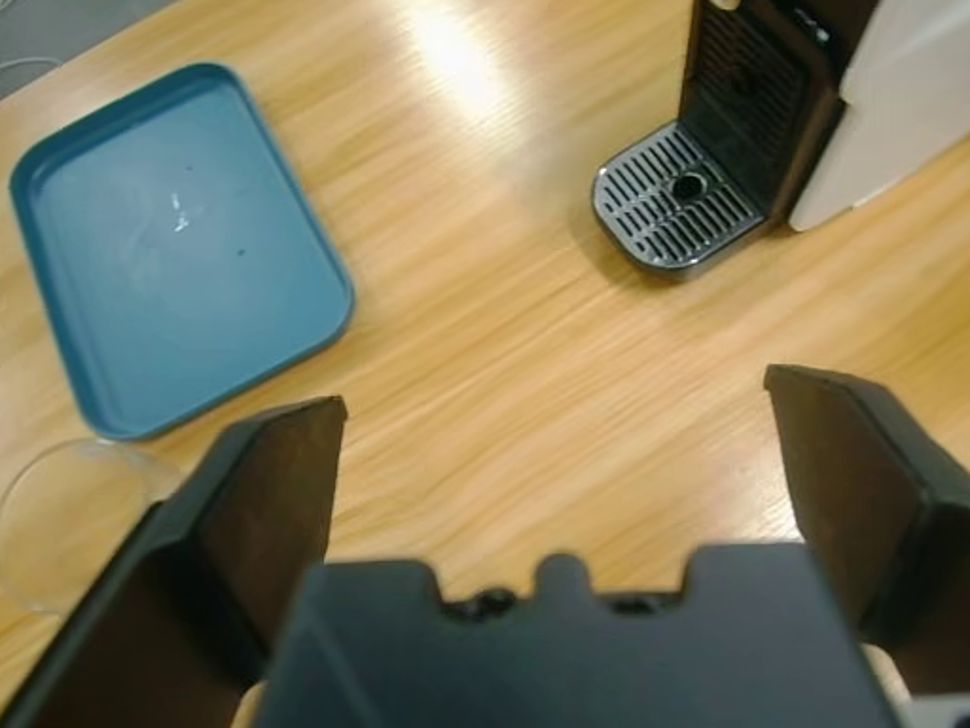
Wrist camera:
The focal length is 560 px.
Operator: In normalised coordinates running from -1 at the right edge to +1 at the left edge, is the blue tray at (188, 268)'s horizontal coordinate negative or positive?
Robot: positive
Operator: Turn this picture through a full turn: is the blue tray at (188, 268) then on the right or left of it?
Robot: left
